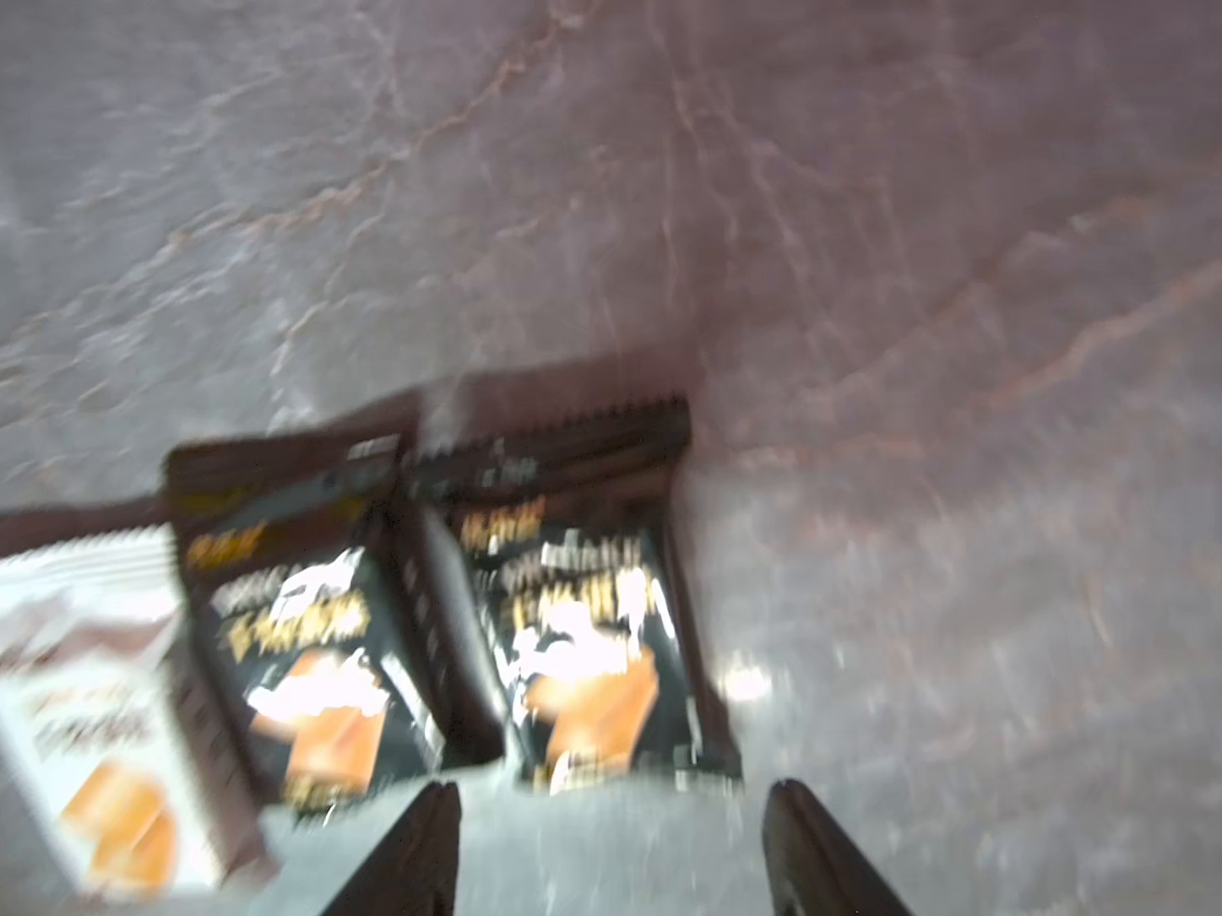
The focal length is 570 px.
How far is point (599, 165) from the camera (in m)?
0.108
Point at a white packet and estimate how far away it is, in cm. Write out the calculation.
Position in the image: (61, 620)
Opposite edges: (30, 552), (138, 898)
Size in pixels = √((138 − 30)² + (898 − 552)²) = 362 px
Physical size ≈ 8.1 cm
Depth = focal length × physical size / size in pixels = 570 × 8.1 / 362 = 12.8 cm
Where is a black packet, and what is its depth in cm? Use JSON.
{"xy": [551, 501], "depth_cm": 11.1}
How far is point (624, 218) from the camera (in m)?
0.111
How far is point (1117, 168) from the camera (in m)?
0.107
